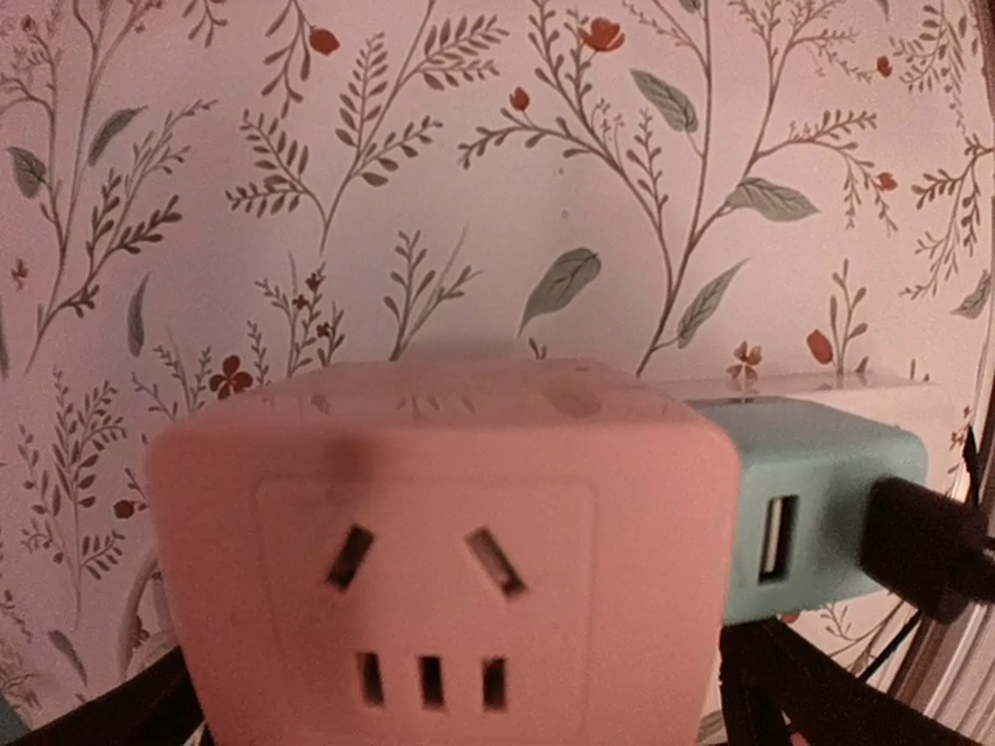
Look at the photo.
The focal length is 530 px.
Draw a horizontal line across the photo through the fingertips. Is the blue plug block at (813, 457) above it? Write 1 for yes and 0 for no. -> 1
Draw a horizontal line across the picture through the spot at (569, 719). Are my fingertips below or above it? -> above
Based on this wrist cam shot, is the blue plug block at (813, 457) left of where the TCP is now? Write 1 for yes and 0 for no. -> 0
